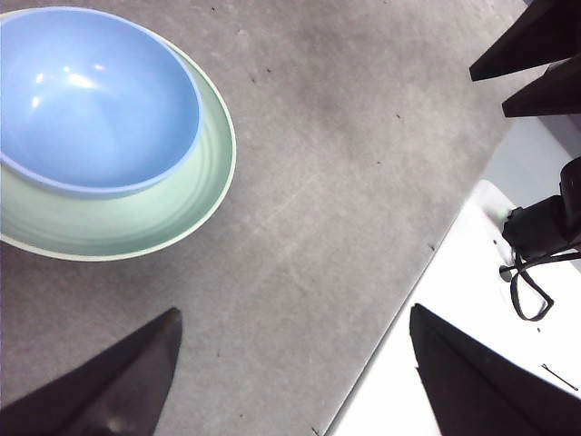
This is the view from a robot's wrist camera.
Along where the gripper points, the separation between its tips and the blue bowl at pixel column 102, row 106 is 212 millimeters.
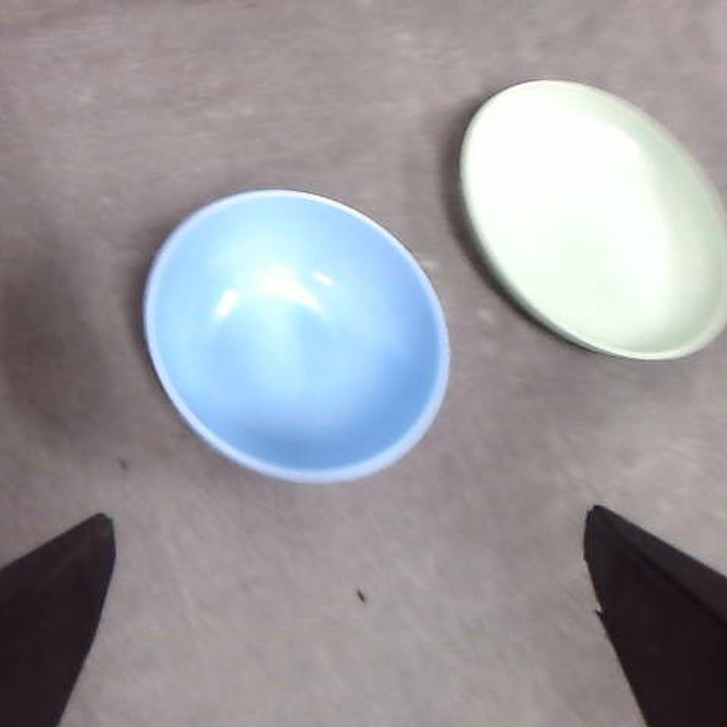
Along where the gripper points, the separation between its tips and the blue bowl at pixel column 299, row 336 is 227 millimeters.
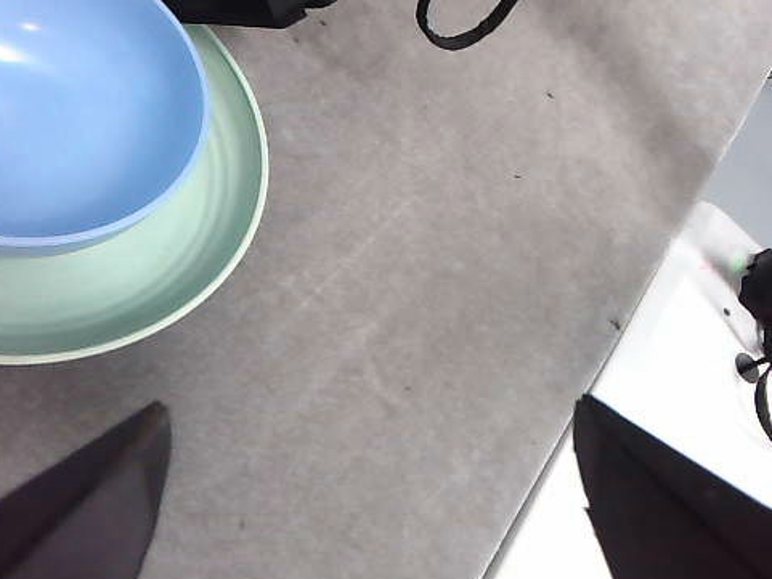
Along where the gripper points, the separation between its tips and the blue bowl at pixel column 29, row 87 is 213 millimeters.
